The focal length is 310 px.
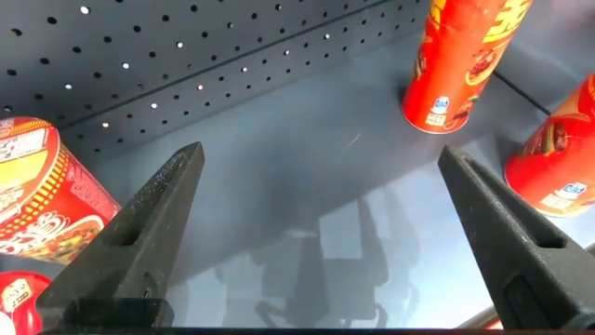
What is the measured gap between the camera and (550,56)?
0.363 m

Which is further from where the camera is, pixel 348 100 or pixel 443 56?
pixel 348 100

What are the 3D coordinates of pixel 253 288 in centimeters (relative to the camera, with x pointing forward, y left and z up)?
(23.9, 3.5, -9.1)

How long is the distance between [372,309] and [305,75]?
0.259m

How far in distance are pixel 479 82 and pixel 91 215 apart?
1.053 ft

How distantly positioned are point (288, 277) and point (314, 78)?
0.750 feet

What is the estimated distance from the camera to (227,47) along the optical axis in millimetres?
295

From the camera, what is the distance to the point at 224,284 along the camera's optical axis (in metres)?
0.242

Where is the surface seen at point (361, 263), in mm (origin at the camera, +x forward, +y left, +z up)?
(243, -49, -73)

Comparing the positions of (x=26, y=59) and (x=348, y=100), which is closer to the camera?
(x=26, y=59)

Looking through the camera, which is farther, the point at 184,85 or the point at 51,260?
the point at 184,85

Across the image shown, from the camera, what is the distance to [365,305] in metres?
0.226

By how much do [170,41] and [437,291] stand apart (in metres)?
0.296

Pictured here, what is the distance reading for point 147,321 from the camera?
63 mm

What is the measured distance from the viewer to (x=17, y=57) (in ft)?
0.732

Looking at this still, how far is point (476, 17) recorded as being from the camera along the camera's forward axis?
204 millimetres

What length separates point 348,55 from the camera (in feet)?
1.220

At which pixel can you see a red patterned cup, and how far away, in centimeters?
(33,195), 18.0 centimeters
